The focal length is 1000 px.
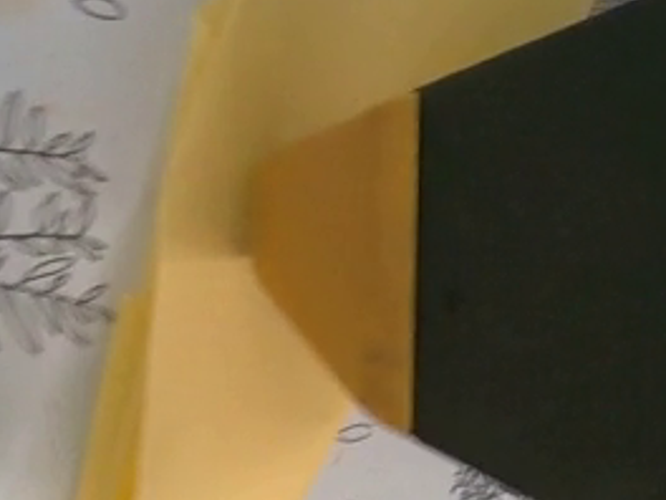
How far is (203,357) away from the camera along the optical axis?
135mm

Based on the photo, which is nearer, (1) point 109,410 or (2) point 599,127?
(2) point 599,127

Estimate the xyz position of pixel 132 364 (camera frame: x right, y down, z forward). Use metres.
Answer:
(-0.026, 0.015, 0.128)

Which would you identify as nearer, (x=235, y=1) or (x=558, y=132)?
(x=558, y=132)

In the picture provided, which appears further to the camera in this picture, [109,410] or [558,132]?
[109,410]

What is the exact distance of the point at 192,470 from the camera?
13.4cm

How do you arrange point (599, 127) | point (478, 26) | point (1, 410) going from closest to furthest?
point (599, 127) → point (1, 410) → point (478, 26)

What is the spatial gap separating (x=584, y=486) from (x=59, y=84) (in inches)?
2.98

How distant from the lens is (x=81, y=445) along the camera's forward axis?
0.124m

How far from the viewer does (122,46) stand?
0.126 metres

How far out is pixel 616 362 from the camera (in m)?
0.095

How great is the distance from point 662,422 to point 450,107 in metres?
0.036

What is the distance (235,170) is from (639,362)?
0.064 meters

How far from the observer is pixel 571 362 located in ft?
0.318

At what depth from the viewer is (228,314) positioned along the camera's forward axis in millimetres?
137

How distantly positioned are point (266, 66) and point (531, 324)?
0.059m

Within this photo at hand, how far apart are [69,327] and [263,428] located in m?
0.034

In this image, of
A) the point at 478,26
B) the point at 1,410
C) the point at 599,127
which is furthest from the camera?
the point at 478,26

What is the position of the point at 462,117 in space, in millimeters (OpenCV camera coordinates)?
(12, -12, 98)

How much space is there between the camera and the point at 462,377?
0.336 feet

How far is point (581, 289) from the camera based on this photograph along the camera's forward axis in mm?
95

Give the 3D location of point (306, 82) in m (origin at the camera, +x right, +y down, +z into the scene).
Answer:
(-0.004, -0.023, 0.143)
